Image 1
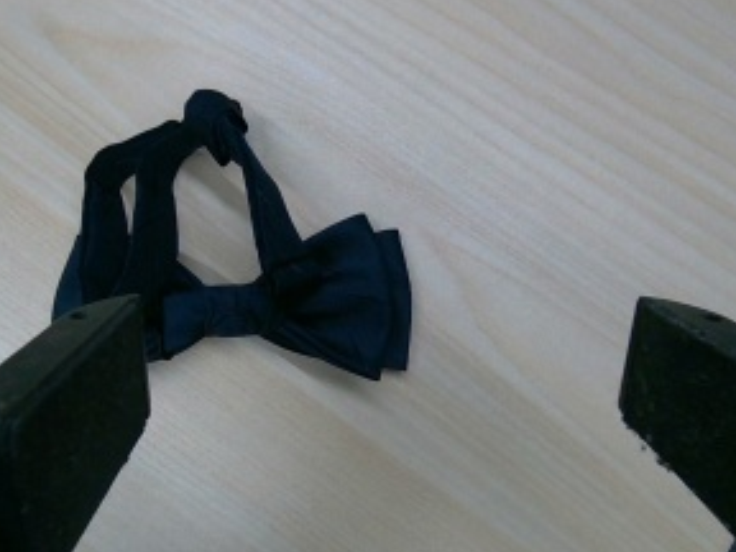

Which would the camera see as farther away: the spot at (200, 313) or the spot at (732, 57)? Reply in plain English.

The spot at (732, 57).

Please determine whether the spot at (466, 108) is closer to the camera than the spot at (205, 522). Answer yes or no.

No

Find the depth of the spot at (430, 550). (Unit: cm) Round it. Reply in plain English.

Looks like 18 cm.

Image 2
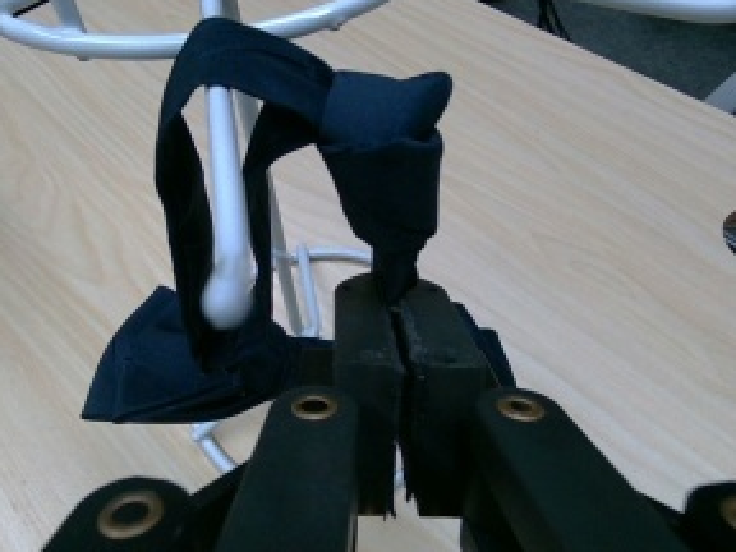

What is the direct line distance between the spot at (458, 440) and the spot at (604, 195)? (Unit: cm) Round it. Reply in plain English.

~29 cm

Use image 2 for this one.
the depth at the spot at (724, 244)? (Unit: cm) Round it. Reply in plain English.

31 cm from the camera.

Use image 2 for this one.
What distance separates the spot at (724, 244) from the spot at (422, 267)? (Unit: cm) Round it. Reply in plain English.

Looks like 16 cm.

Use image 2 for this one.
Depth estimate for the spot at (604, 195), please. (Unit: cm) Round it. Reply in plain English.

33 cm, roughly.

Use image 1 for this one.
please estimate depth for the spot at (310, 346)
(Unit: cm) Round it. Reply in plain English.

The spot at (310, 346) sits about 17 cm away.

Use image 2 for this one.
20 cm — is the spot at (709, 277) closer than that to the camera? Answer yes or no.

No

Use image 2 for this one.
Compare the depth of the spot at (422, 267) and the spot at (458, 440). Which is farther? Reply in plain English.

The spot at (422, 267), it's more distant.

